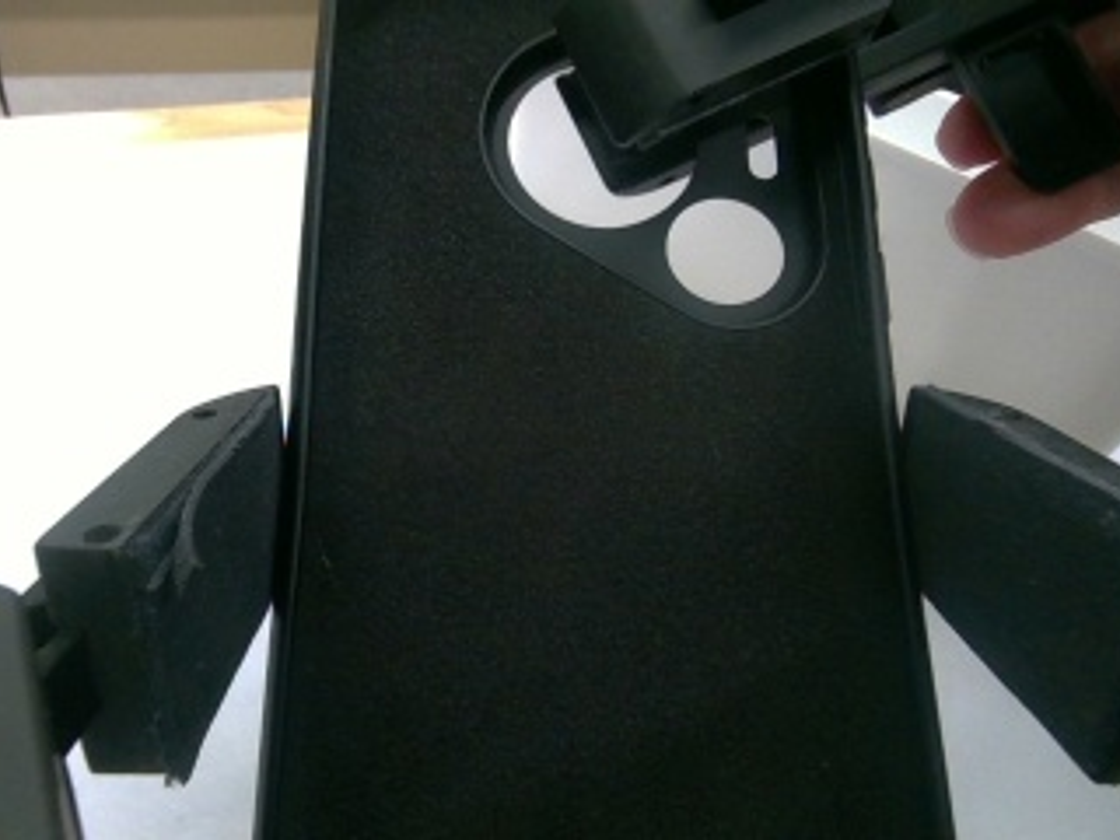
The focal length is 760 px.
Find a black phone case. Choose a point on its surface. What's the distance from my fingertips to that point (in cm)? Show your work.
Where the fingertips would meet: at (579, 434), depth ≈ 11.2 cm
Black phone case: at (600, 628), depth ≈ 8.2 cm
Ahead = object depth - fingertip depth = 8.2 - 11.2 = -3.0 cm
Right of the fingertips ≈ 0.0 cm
Down from the fingertips ≈ 2.0 cm
Straight-line distance = √(ahead² + right² + down²) = √((-3.0)² + 0.0² + 2.0²) = 3.6 cm
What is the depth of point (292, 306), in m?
0.273
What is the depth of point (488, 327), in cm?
9.6
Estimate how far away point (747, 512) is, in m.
0.087
